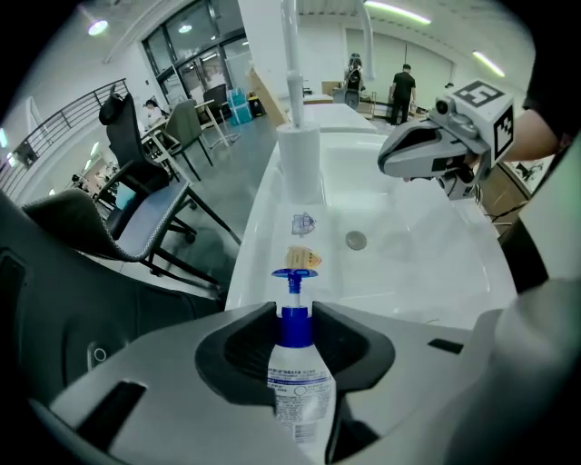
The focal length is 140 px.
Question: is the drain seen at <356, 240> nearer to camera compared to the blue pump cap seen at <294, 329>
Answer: no

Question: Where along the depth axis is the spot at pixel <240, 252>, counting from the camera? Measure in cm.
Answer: 15.6 cm from the camera.

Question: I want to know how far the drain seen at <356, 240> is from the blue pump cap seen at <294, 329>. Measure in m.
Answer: About 0.303 m, straight-line.

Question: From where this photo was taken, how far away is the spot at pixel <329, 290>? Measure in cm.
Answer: 14.9 cm from the camera.

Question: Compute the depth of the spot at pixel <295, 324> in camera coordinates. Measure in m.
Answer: 0.100 m.

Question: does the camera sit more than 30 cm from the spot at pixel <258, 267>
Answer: no

